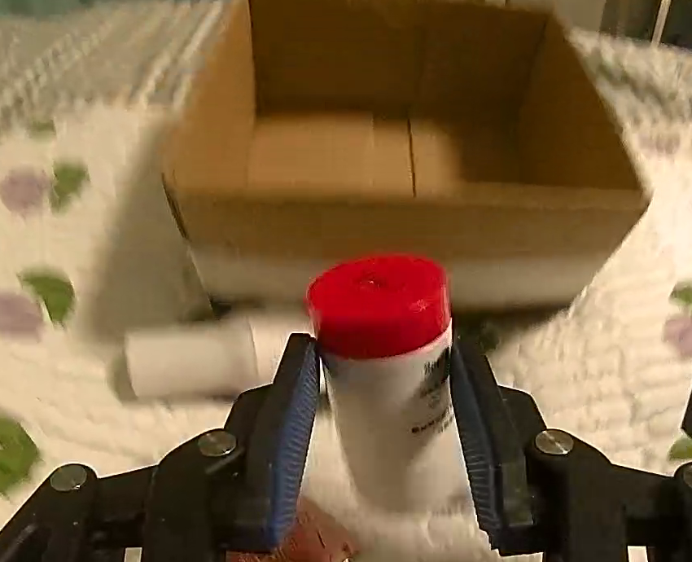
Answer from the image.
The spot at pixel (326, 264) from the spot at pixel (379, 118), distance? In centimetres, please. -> 18.9
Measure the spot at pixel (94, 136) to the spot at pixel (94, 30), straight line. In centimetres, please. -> 21.7
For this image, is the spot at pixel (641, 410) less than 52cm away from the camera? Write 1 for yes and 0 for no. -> 1
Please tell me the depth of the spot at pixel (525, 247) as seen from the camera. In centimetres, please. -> 21.4
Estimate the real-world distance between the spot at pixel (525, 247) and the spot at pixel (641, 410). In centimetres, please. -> 12.2
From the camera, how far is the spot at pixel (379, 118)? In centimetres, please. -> 36.6
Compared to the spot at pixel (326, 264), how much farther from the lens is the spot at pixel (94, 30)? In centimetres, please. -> 22.8
